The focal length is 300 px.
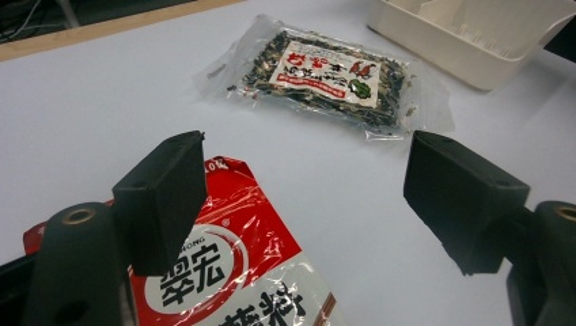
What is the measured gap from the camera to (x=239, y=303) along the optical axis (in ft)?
0.623

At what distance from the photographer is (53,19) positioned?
5.067ft

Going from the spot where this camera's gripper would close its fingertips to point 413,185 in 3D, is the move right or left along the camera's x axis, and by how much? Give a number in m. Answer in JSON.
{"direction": "right", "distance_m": 0.038}

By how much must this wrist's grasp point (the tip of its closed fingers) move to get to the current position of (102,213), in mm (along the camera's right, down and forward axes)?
(-48, 17, -39)

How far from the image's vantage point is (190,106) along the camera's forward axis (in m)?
0.308

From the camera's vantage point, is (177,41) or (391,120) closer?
(391,120)

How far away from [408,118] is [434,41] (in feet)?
0.513

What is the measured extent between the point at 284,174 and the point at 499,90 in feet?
1.098

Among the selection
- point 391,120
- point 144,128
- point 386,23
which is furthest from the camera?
point 386,23

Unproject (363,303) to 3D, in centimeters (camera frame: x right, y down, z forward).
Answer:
(5.2, 9.7, 20.3)

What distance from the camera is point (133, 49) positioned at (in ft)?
1.181

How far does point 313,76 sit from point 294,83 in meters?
0.028

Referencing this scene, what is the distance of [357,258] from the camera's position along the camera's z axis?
0.733 ft

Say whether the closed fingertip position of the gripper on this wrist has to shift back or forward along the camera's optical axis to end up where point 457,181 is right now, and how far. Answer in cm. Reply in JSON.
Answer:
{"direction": "back", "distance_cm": 2.7}

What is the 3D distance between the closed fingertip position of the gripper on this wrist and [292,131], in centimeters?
19.6

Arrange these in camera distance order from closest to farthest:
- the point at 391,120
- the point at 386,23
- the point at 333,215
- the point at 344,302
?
the point at 344,302 < the point at 333,215 < the point at 391,120 < the point at 386,23

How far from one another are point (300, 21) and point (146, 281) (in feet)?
1.356

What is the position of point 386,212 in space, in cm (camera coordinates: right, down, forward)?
(8.4, 4.2, 25.3)

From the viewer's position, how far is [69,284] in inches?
2.02

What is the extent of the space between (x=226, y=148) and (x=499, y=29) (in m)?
0.445

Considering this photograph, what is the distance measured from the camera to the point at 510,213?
0.235ft

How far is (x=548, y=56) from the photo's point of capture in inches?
18.63

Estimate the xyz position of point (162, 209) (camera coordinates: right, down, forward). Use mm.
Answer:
(-31, 12, 74)

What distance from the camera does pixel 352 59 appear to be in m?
0.375

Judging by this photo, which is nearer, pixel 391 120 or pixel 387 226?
pixel 387 226

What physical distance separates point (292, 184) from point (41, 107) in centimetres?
25.4

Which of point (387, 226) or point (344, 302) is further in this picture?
point (387, 226)
